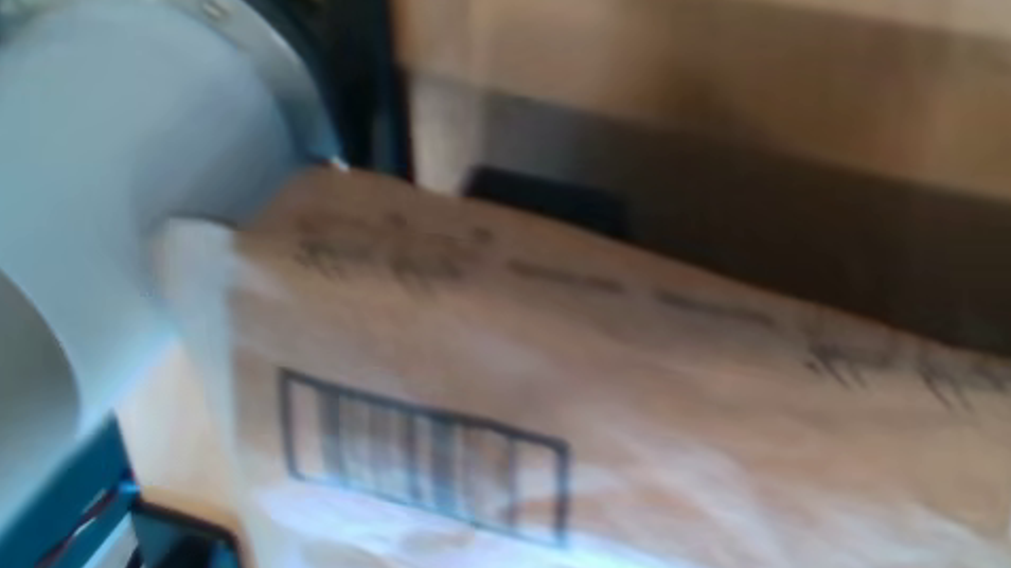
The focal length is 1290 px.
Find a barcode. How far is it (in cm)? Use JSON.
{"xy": [475, 471], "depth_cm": 30.7}
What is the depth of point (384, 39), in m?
0.37
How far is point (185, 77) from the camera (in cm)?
35.6
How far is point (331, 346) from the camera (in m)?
0.30
